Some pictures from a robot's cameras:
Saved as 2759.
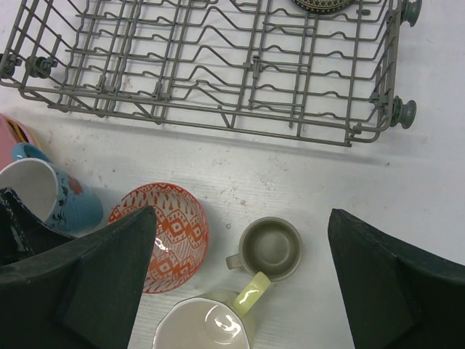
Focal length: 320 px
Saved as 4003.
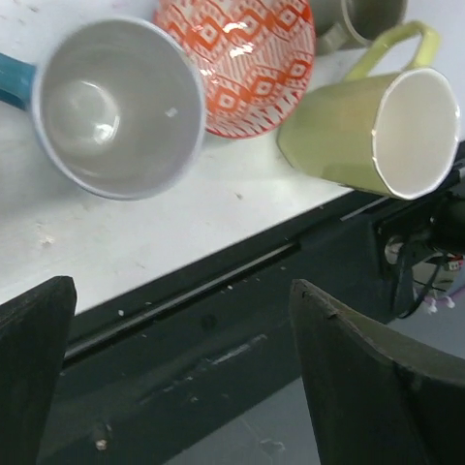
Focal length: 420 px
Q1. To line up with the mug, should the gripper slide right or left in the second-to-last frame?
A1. left

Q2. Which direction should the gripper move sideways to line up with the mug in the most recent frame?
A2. right

